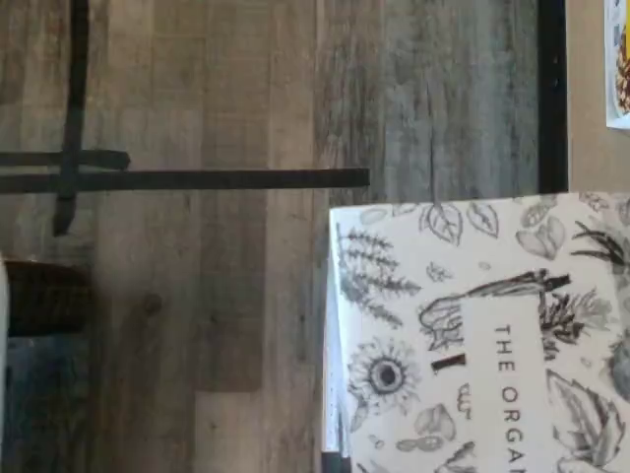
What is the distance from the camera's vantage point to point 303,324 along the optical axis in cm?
57.9

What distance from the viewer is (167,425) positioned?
0.567 meters

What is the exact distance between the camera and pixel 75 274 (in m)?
0.532

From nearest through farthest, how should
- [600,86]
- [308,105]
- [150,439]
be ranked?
[600,86] < [150,439] < [308,105]

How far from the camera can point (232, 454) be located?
0.564 meters

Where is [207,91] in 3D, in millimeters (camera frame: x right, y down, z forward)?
(-118, -158, 604)

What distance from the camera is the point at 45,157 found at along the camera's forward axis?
1.954ft

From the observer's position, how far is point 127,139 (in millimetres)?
598

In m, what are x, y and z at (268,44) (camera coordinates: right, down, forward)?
(-0.056, -0.207, 0.609)

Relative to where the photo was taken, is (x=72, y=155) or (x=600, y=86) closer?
(x=600, y=86)

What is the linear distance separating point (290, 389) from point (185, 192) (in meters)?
0.220

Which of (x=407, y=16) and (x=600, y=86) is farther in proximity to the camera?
(x=407, y=16)

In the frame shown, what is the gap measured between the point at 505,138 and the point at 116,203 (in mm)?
394

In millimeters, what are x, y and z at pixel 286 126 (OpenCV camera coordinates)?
(-37, -122, 600)

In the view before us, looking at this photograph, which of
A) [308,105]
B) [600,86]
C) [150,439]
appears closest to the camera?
[600,86]

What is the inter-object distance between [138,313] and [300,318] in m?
0.158

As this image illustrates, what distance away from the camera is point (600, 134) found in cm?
52.5

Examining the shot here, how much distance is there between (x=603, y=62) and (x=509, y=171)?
0.127 m

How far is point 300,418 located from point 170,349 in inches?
5.58

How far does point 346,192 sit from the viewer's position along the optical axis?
59.3 centimetres

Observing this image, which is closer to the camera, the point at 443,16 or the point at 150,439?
the point at 150,439

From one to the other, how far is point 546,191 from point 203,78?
361 millimetres

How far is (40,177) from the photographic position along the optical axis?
59.3 cm
